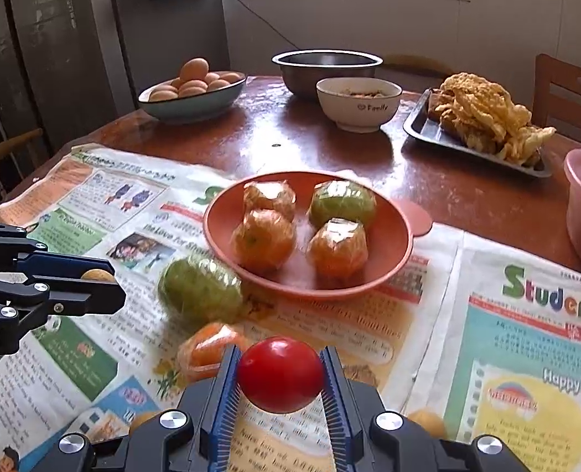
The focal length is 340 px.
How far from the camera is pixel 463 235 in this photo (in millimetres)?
261

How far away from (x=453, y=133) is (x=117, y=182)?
0.445m

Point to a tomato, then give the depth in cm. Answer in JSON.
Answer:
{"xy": [281, 375], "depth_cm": 9.9}

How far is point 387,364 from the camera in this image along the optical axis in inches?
7.03

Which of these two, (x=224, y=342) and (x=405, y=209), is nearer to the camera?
(x=224, y=342)

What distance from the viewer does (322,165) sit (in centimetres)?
36.4

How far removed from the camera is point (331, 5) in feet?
3.354

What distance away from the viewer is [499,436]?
13.5 centimetres

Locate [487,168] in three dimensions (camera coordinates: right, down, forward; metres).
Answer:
(0.240, -0.088, 0.360)

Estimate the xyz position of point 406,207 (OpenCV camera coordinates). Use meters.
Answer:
(0.090, -0.024, 0.253)

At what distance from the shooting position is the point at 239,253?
0.220 meters

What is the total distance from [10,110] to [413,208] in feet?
5.266

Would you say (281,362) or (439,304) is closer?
(281,362)

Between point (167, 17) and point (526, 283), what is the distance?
1.120 metres

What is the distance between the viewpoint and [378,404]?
85 mm

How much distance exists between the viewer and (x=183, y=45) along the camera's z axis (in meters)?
0.970

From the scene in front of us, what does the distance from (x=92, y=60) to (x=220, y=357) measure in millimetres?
934

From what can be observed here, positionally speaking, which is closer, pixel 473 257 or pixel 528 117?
pixel 473 257
